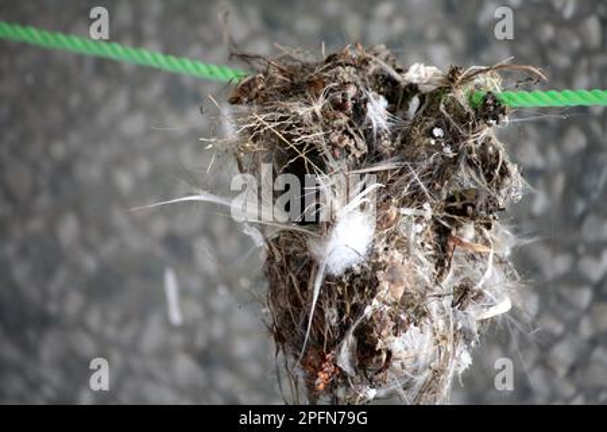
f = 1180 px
Prompt: For a 40 millimetres opening, is the tangled fiber bundle narrow enough? Answer yes or no.
Response: no

Prompt: what is distance of the tangled fiber bundle to the camera
Give it in millimetres. Digits only.
Response: 457

